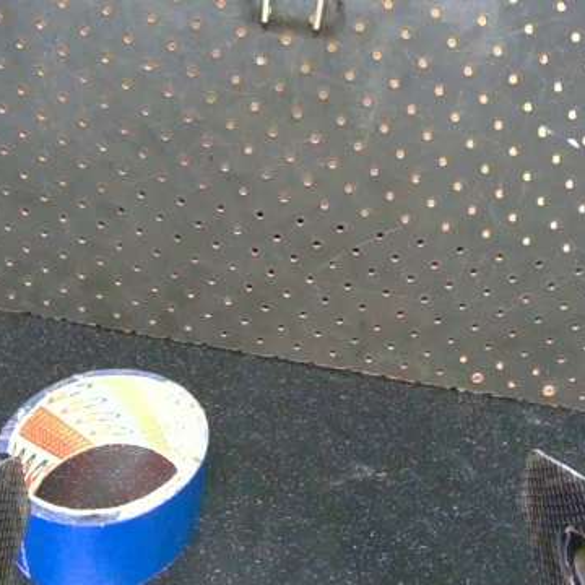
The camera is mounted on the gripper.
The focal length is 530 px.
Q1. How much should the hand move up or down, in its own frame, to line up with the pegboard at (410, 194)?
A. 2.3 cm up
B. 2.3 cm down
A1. B. 2.3 cm down

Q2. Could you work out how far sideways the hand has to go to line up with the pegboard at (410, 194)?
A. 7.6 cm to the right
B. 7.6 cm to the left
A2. A. 7.6 cm to the right

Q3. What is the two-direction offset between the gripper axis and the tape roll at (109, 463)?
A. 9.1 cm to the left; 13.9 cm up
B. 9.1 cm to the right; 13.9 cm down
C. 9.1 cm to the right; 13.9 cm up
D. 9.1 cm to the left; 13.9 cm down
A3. D. 9.1 cm to the left; 13.9 cm down

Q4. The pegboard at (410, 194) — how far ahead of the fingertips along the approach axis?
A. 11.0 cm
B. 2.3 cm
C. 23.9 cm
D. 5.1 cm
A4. C. 23.9 cm

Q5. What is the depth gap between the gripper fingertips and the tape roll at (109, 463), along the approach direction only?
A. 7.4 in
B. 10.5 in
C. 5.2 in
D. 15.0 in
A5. C. 5.2 in

